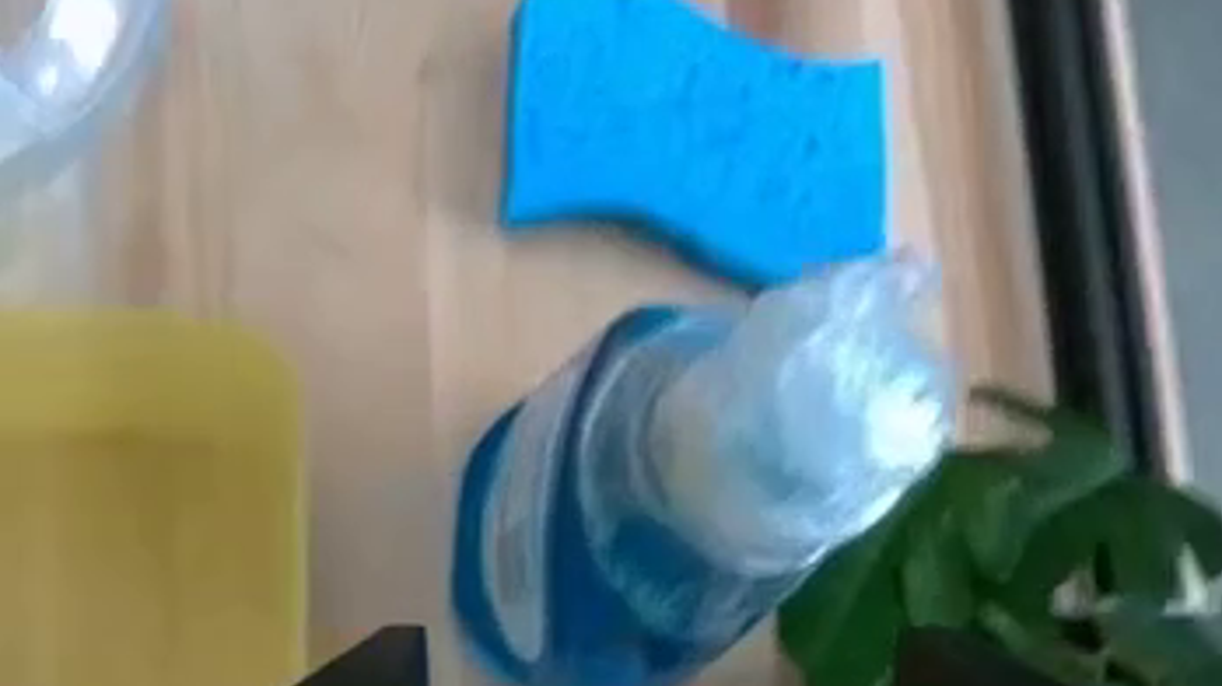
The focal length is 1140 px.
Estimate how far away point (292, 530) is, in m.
0.264
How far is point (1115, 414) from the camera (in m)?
0.319
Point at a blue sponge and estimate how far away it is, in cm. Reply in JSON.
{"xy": [702, 138], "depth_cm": 29.6}
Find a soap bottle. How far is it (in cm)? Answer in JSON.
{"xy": [733, 432], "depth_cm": 13.8}
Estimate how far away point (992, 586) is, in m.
0.204
